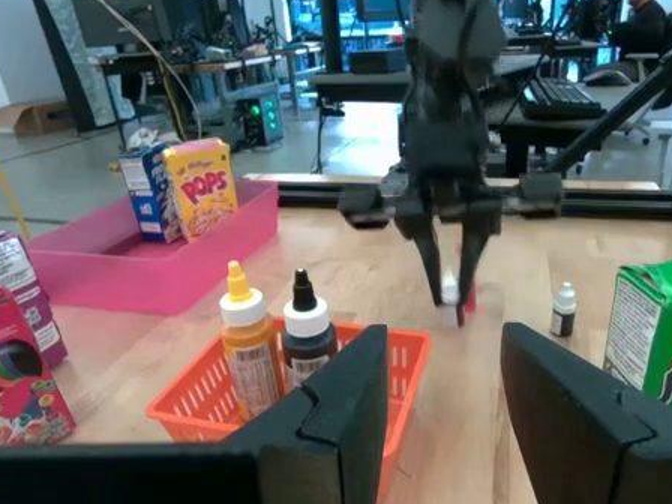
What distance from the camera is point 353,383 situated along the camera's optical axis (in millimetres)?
75

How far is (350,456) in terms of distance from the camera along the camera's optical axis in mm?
65

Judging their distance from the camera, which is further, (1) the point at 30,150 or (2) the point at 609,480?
(1) the point at 30,150

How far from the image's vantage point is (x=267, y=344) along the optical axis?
1.075 ft

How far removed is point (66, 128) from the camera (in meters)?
6.096

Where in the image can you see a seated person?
[645, 15]

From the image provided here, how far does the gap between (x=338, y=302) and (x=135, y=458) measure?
46.7 centimetres

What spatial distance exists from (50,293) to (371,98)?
852mm

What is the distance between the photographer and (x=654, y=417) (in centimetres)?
5.9

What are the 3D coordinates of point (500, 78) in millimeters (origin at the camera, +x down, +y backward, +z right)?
(-430, -1164, 408)

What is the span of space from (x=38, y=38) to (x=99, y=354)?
20.548ft

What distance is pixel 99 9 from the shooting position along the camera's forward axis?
4173mm

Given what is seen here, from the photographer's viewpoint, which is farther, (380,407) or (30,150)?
(30,150)

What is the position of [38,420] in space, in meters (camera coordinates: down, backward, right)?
(0.114, -0.352, -0.199)

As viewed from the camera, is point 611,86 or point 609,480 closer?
point 609,480

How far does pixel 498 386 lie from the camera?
359 mm

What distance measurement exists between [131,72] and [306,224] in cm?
434.8

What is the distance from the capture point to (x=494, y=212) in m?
0.359
